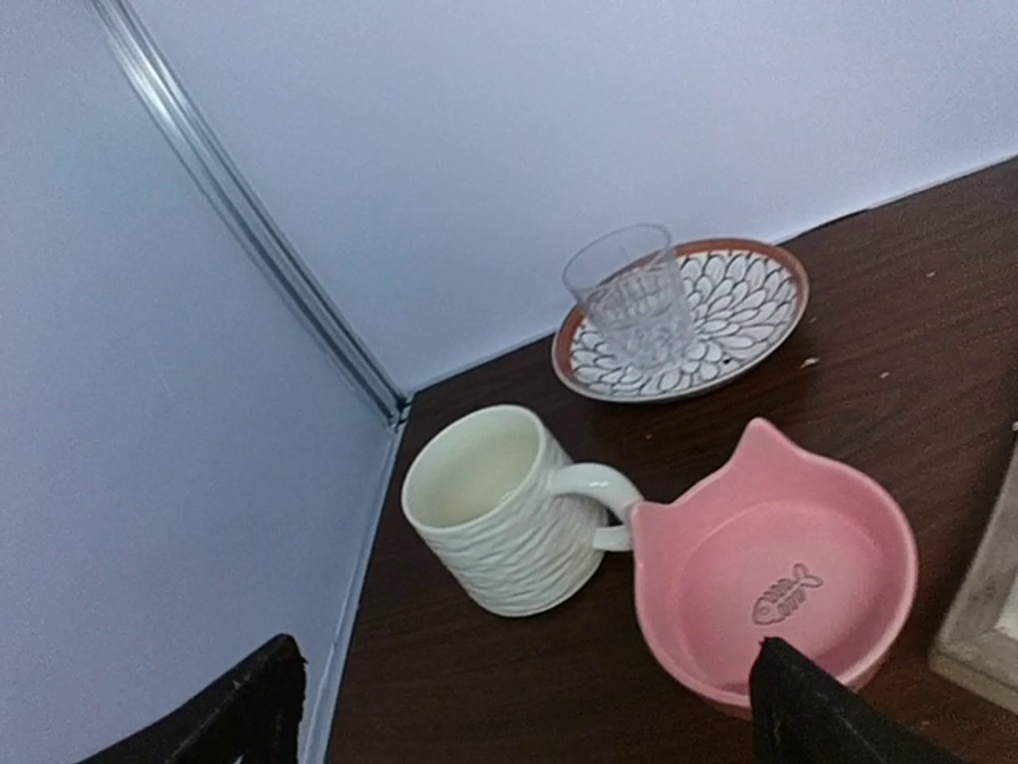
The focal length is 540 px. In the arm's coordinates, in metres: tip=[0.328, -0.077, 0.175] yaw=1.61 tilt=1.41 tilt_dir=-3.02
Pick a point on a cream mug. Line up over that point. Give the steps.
Cream mug: pixel (503, 508)
Where the gripper would land: below the image
Gap right in the image ≈ -0.052 m
Gap up in the image ≈ 0.132 m
Image right, in the arm's axes = (cos(yaw), sin(yaw)) = (cos(1.61), sin(1.61)) = (-0.039, 0.999)
Image up, in the arm's axes = (-sin(yaw), cos(yaw)) = (-0.999, -0.039)
Move = gap right * image right + gap up * image up = -0.052 * (-0.039, 0.999) + 0.132 * (-0.999, -0.039) = (-0.130, -0.057) m
New position = tip + move = (0.328, -0.077) + (-0.130, -0.057) = (0.198, -0.134) m
Length of the move = sqrt((-0.130)^2 + (-0.057)^2) = 0.142 m
Lined up to begin with (within 0.02 m)? 0.142 >= 0.02, so no
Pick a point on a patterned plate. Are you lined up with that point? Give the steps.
Patterned plate: pixel (748, 287)
Where the gripper would land: below the image
Gap right in the image ≈ 0.136 m
Gap up in the image ≈ 0.343 m
Image right, in the arm's axes = (cos(yaw), sin(yaw)) = (cos(1.61), sin(1.61)) = (-0.039, 0.999)
Image up, in the arm's axes = (-sin(yaw), cos(yaw)) = (-0.999, -0.039)
Move = gap right * image right + gap up * image up = 0.136 * (-0.039, 0.999) + 0.343 * (-0.999, -0.039) = (-0.348, 0.122) m
New position = tip + move = (0.328, -0.077) + (-0.348, 0.122) = (-0.020, 0.045) m
Length of the move = sqrt((-0.348)^2 + 0.122^2) = 0.369 m
Lined up (within 0.02 m)? 0.369 >= 0.02, so no
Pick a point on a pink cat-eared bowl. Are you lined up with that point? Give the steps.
Pink cat-eared bowl: pixel (786, 545)
Where the gripper would land: below the image
Gap right in the image ≈ 0.072 m
Gap up in the image ≈ 0.110 m
Image right, in the arm's axes = (cos(yaw), sin(yaw)) = (cos(1.61), sin(1.61)) = (-0.039, 0.999)
Image up, in the arm's axes = (-sin(yaw), cos(yaw)) = (-0.999, -0.039)
Move = gap right * image right + gap up * image up = 0.072 * (-0.039, 0.999) + 0.110 * (-0.999, -0.039) = (-0.113, 0.068) m
New position = tip + move = (0.328, -0.077) + (-0.113, 0.068) = (0.215, -0.009) m
Length of the move = sqrt((-0.113)^2 + 0.068^2) = 0.132 m
Lined up (within 0.02 m)? 0.132 >= 0.02, so no
